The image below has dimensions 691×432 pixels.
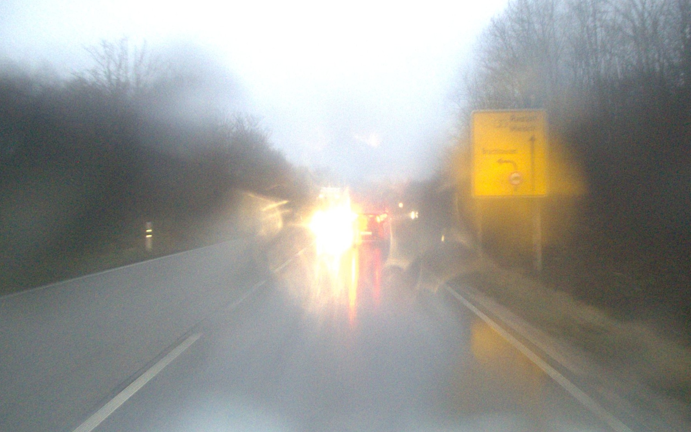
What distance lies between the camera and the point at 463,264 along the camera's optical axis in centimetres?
2007

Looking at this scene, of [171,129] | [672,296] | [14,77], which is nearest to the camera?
[672,296]

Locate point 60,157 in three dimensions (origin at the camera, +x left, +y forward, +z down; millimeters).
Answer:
(10894, 25540, -2143)

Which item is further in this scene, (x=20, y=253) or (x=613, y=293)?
(x=20, y=253)

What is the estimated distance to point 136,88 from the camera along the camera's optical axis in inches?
1195

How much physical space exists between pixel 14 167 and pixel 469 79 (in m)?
14.8

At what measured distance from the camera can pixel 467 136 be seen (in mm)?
19600

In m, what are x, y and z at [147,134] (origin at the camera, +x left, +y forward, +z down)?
(10.67, 35.79, -4.22)

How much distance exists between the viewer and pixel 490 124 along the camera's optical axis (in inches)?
768

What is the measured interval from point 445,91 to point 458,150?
5.61 ft

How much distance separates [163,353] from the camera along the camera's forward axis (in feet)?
23.1

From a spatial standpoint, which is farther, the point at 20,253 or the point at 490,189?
the point at 490,189

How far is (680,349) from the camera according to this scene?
7691 millimetres

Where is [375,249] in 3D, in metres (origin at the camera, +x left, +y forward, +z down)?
(-1.35, 29.14, 1.39)

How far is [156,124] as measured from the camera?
35411mm

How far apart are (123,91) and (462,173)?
20677 mm

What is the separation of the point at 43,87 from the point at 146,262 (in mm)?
12107

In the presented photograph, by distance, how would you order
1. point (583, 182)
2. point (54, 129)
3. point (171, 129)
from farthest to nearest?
point (171, 129) → point (54, 129) → point (583, 182)

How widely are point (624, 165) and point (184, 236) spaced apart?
21.4 m

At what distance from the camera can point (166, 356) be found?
22.5 ft

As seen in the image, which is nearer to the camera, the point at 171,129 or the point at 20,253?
the point at 20,253

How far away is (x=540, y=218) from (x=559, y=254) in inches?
45.9

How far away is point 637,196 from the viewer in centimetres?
1684
